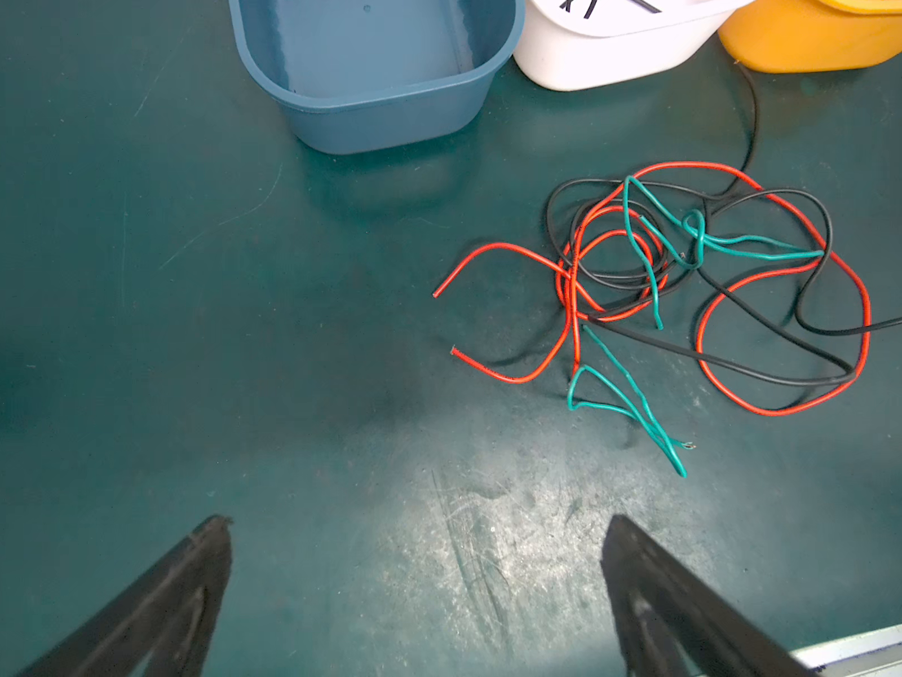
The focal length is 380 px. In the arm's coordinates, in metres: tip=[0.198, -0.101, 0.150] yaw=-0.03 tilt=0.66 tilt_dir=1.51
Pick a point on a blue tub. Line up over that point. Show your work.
Blue tub: at (377, 74)
Going straight down, the gripper lands at: (404, 460)
Offset right in the image: about -0.020 m
Offset up in the image: about 0.254 m
Image right, in the arm's axes = (cos(yaw), sin(yaw)) = (cos(-0.03), sin(-0.03)) = (1.000, -0.030)
Image up, in the arm's axes = (-sin(yaw), cos(yaw)) = (0.030, 1.000)
Move = offset right * image right + offset up * image up = -0.020 * (1.000, -0.030) + 0.254 * (0.030, 1.000) = (-0.012, 0.255) m
New position = tip + move = (0.198, -0.101) + (-0.012, 0.255) = (0.186, 0.154) m
Distance to move = sqrt((-0.012)^2 + 0.255^2) = 0.255 m
Lined up before moving (within 0.02 m)? 0.255 >= 0.02, so no
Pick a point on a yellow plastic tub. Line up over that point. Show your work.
Yellow plastic tub: at (787, 36)
Going straight down, the gripper lands at: (404, 460)
Offset right in the image: about 0.255 m
Offset up in the image: about 0.256 m
Image right, in the arm's axes = (cos(yaw), sin(yaw)) = (cos(-0.03), sin(-0.03)) = (1.000, -0.030)
Image up, in the arm's axes = (-sin(yaw), cos(yaw)) = (0.030, 1.000)
Move = offset right * image right + offset up * image up = 0.255 * (1.000, -0.030) + 0.256 * (0.030, 1.000) = (0.263, 0.248) m
New position = tip + move = (0.198, -0.101) + (0.263, 0.248) = (0.461, 0.147) m
Distance to move = sqrt(0.263^2 + 0.248^2) = 0.361 m
Lined up before moving (within 0.02 m)? 0.361 >= 0.02, so no
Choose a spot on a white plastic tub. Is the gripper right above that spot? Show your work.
White plastic tub: at (591, 43)
Going straight down, the gripper lands at: (404, 460)
Offset right in the image: about 0.112 m
Offset up in the image: about 0.231 m
Image right, in the arm's axes = (cos(yaw), sin(yaw)) = (cos(-0.03), sin(-0.03)) = (1.000, -0.030)
Image up, in the arm's axes = (-sin(yaw), cos(yaw)) = (0.030, 1.000)
Move = offset right * image right + offset up * image up = 0.112 * (1.000, -0.030) + 0.231 * (0.030, 1.000) = (0.119, 0.228) m
New position = tip + move = (0.198, -0.101) + (0.119, 0.228) = (0.317, 0.127) m
Distance to move = sqrt(0.119^2 + 0.228^2) = 0.257 m
Lined up (within 0.02 m)? 0.257 >= 0.02, so no
